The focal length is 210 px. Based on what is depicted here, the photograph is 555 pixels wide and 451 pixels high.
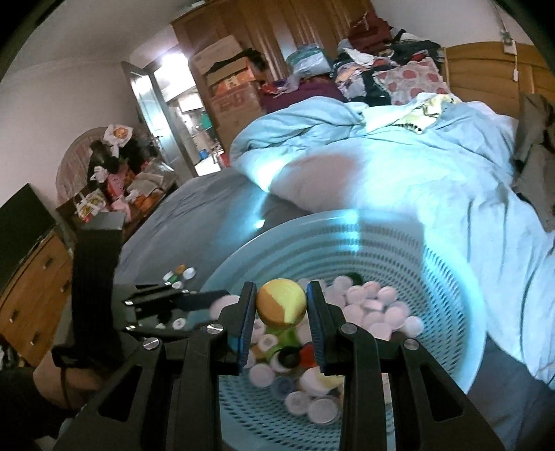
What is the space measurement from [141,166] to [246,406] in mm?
2274

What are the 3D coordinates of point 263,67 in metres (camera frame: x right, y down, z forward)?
(-0.132, -1.481, 1.474)

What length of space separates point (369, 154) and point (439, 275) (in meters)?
0.478

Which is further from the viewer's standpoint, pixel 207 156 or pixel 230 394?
pixel 207 156

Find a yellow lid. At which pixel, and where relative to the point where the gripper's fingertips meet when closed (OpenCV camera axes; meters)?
(282, 307), offset (0.001, 0.001, -0.024)

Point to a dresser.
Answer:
(31, 278)

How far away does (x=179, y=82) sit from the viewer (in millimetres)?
3142

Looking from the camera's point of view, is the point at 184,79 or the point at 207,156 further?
the point at 207,156

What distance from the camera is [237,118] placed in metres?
1.494

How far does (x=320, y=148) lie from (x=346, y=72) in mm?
1007

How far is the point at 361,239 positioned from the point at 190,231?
1.916 feet

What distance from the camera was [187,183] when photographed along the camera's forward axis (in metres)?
1.306

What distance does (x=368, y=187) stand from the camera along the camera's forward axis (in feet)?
1.347

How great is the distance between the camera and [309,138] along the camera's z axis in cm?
86.7

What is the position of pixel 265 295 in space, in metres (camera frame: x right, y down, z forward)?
(-0.007, 0.032, 0.109)

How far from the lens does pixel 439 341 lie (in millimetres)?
174

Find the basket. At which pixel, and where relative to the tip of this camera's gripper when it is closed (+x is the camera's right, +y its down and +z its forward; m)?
(451, 278), offset (0.205, 0.016, 0.058)

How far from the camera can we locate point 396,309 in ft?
0.832

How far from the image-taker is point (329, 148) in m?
0.743

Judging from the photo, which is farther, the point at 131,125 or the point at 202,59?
the point at 131,125
